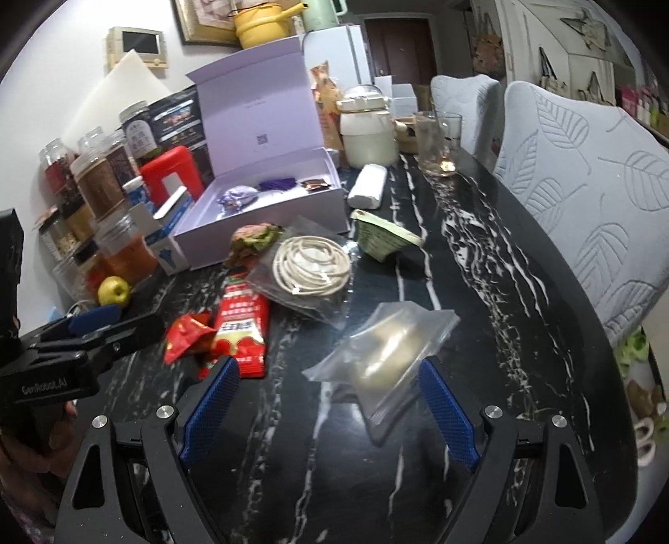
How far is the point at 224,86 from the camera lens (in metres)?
0.365

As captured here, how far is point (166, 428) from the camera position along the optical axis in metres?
0.061

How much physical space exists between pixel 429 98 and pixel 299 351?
1.071 metres

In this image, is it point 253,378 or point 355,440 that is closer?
point 355,440

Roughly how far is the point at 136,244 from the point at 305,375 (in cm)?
30.5

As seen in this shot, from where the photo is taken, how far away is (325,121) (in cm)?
41.2

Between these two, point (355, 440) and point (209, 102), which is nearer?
point (355, 440)

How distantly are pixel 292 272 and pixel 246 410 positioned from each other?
11.9 centimetres

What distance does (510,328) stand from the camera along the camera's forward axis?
172mm

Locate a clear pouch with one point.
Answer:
(385, 352)

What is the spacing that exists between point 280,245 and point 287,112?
1.116ft

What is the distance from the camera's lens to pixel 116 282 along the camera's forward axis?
0.896ft

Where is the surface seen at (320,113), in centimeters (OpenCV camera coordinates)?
(-1.7, -32.2, 40.6)

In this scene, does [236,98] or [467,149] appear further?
[467,149]

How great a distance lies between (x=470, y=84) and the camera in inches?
20.00

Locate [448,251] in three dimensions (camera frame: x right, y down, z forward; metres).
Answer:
(0.126, -0.036, 0.251)

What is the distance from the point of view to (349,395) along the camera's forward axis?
0.549 feet

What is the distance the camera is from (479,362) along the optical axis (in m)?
0.161
